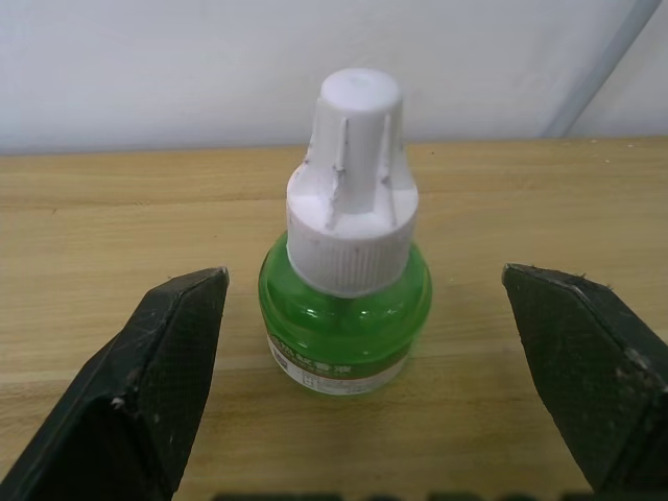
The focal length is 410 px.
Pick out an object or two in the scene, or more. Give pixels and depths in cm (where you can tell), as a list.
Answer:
- upright bottle (347, 283): 8.0 cm
- counter (105, 219)

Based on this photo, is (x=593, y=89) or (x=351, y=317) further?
(x=593, y=89)

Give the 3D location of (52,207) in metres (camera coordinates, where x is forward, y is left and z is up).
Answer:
(0.170, 0.116, 0.017)

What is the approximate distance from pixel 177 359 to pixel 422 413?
7.5cm

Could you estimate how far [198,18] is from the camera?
0.590 ft

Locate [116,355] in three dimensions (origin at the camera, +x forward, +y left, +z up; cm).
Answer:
(6.2, 3.3, -1.6)

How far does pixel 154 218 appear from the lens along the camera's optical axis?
0.17 m

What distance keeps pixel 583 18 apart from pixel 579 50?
1.6cm

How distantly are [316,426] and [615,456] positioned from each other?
0.07 meters

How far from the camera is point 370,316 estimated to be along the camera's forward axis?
0.298ft

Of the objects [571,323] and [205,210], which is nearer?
[571,323]

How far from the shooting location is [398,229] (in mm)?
72

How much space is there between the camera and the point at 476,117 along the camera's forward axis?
0.748ft

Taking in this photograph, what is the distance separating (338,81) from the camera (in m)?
0.06

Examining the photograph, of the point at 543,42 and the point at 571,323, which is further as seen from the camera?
the point at 543,42

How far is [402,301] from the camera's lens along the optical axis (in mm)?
94

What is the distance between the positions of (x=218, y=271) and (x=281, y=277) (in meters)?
0.01

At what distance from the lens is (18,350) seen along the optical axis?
124 mm
